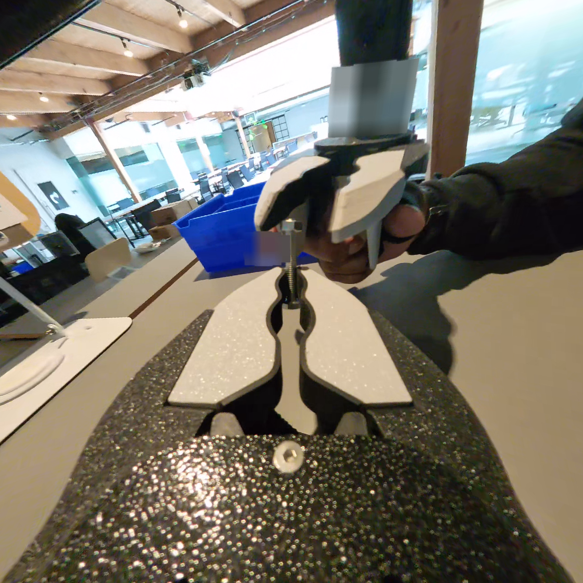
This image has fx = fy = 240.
Prompt: Order point (396, 383) and point (492, 196) by distance to the camera: which is closest?
Response: Point (396, 383).

Prompt: Of point (481, 390) and point (538, 35), which lies nearer to the camera?
Response: Point (481, 390).

Prompt: Quick one: depth of point (12, 35)? Use cm.
Response: Approx. 228.1 centimeters.

Prompt: How far apart, point to point, are point (396, 383) and point (12, 35)? Use cm.
Response: Approx. 419.5 centimeters.

Prompt: Determine whether point (90, 47) is positioned farther from the camera than point (501, 437). Reply YES or NO.
Response: YES.

Prompt: what's the real distance point (90, 47) to point (538, 35)
Use cm.
Response: Approx. 665.0 centimeters.

